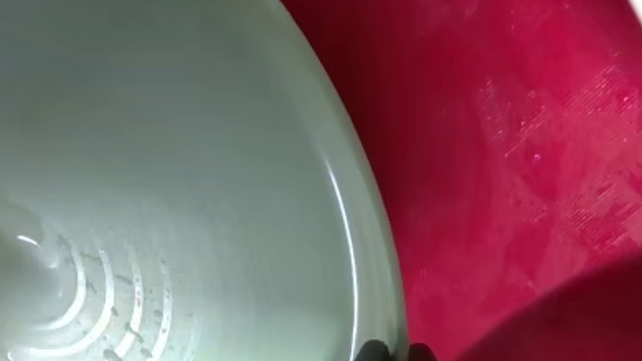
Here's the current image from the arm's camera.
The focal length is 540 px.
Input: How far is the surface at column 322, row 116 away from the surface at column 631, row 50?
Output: About 5.5cm
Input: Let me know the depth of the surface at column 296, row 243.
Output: About 11.0cm
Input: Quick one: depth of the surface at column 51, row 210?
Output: About 12.6cm
